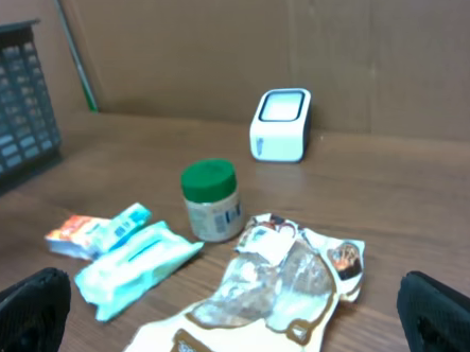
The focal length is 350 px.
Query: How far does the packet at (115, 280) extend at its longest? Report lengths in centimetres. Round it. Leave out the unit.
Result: 11
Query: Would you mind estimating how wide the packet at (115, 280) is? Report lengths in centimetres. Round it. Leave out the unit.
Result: 6
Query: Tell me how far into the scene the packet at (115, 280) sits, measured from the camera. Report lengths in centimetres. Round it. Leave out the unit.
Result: 36
